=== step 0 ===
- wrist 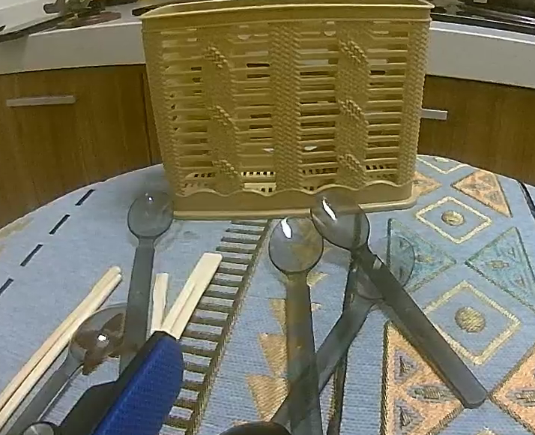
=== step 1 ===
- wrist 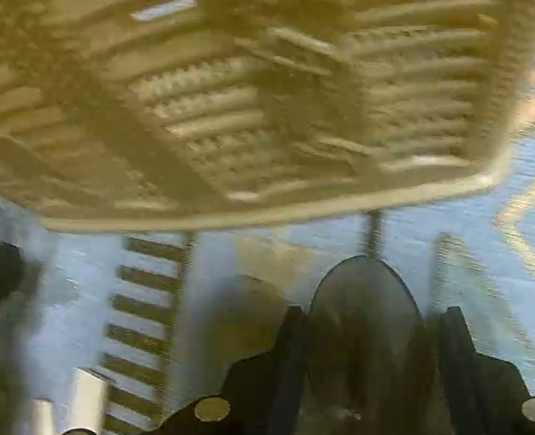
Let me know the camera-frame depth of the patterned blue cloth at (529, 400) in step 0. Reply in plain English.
18.1 cm, roughly.

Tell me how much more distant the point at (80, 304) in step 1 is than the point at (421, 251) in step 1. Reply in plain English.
The point at (80, 304) in step 1 is farther by 3.0 cm.

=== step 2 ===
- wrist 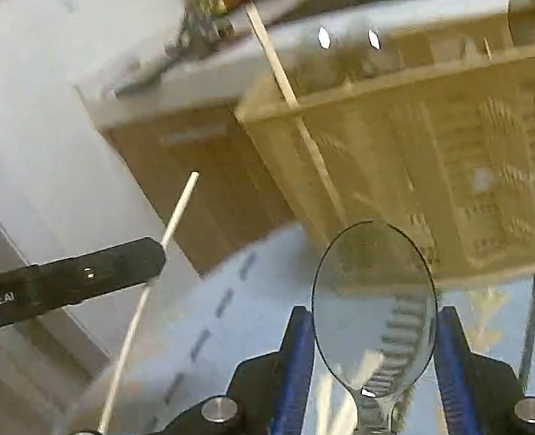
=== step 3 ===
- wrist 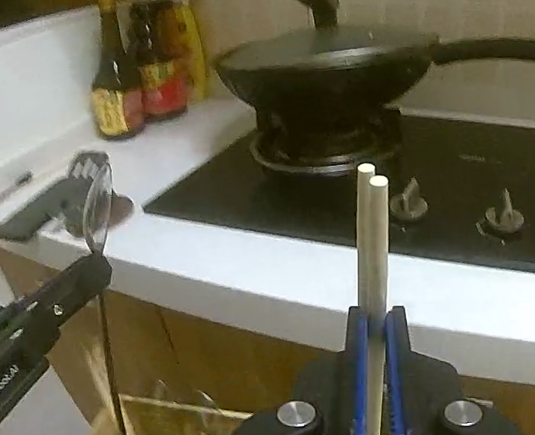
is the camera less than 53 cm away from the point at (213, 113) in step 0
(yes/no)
yes

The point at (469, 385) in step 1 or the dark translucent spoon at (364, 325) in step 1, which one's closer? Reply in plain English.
Pretty sure it's the point at (469, 385) in step 1.

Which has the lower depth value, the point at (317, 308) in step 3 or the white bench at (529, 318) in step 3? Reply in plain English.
It's the white bench at (529, 318) in step 3.

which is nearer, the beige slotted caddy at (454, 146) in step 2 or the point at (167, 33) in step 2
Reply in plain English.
I'd say the beige slotted caddy at (454, 146) in step 2.

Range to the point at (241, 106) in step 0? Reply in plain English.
Around 29.1 cm.

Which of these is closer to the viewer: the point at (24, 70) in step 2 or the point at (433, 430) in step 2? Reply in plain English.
Pretty sure it's the point at (433, 430) in step 2.

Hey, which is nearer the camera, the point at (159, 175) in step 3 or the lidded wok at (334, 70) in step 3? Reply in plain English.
The nearer one is the lidded wok at (334, 70) in step 3.

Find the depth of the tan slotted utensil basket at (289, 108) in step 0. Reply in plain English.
Estimated at 28.9 cm.

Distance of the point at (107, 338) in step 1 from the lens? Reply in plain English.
Estimated at 14.3 cm.

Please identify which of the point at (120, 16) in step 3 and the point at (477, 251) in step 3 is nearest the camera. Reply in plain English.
The point at (477, 251) in step 3, it seems.

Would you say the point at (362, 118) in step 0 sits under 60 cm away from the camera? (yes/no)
yes

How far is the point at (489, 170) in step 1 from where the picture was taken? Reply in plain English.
Roughly 11.5 cm.

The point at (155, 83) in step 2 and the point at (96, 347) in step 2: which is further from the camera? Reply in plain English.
The point at (96, 347) in step 2 is deeper.

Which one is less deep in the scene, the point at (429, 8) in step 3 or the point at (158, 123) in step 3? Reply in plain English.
That's the point at (429, 8) in step 3.

